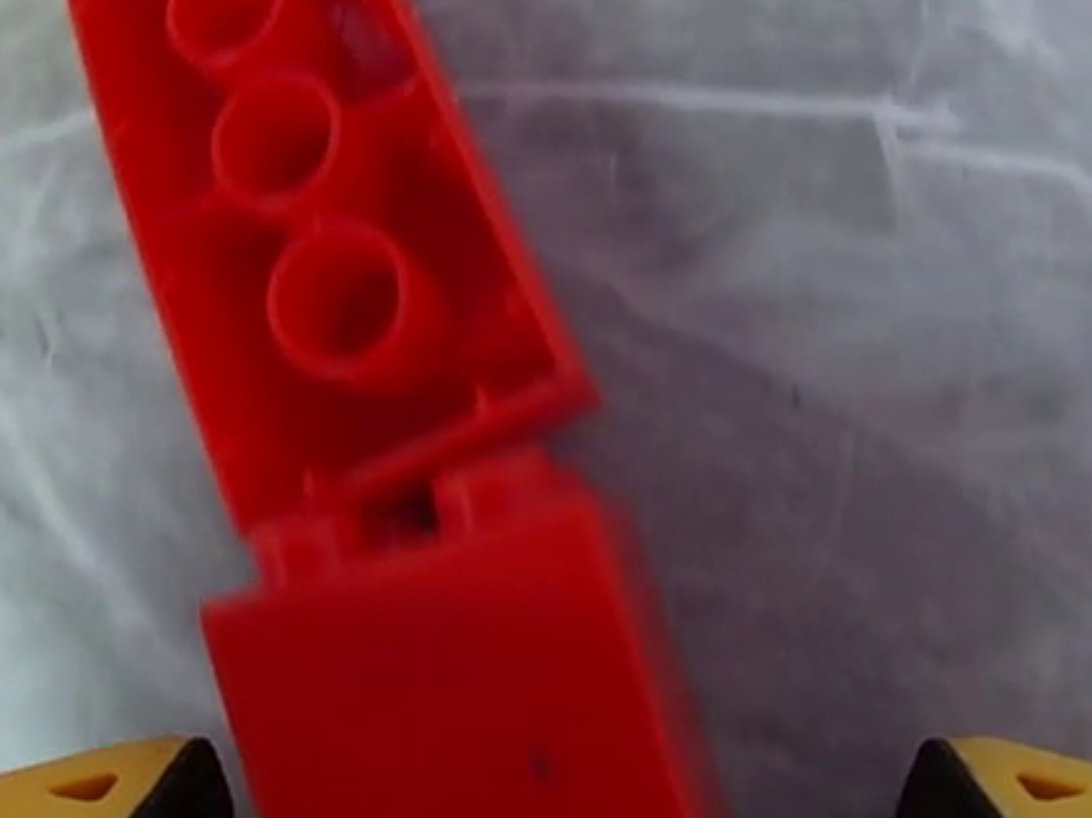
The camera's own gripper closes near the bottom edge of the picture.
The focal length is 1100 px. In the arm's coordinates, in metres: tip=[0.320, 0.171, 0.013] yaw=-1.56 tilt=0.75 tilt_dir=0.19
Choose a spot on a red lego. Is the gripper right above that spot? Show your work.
Red lego: at (474, 767)
Spot straight below the gripper: (578, 801)
Gap right in the image ≈ -0.004 m
Gap up in the image ≈ 0.008 m
Image right, in the arm's axes = (cos(yaw), sin(yaw)) = (cos(-1.56), sin(-1.56)) = (0.011, -1.000)
Image up, in the arm's axes = (-sin(yaw), cos(yaw)) = (1.000, 0.011)
Move = gap right × image right + gap up × image up = -0.004 × (0.011, -1.000) + 0.008 × (1.000, 0.011) = (0.008, 0.004) m
Goal = tip + move = (0.320, 0.171) + (0.008, 0.004) = (0.328, 0.175) m
Length of the move = √(0.008² + 0.004²) = 0.009 m
Lined up (within 0.02 m)? 0.009 < 0.02, so yes
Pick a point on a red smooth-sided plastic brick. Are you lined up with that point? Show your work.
Red smooth-sided plastic brick: at (358, 314)
Spot straight below the gripper: (578, 801)
Gap right in the image ≈ -0.018 m
Gap up in the image ≈ 0.043 m
Image right, in the arm's axes = (cos(yaw), sin(yaw)) = (cos(-1.56), sin(-1.56)) = (0.011, -1.000)
Image up, in the arm's axes = (-sin(yaw), cos(yaw)) = (1.000, 0.011)
Move = gap right × image right + gap up × image up = -0.018 × (0.011, -1.000) + 0.043 × (1.000, 0.011) = (0.043, 0.018) m
Goal = tip + move = (0.320, 0.171) + (0.043, 0.018) = (0.363, 0.189) m
Length of the move = √(0.043² + 0.018²) = 0.047 m
Lined up (within 0.02 m)? 0.047 ≥ 0.02, so no
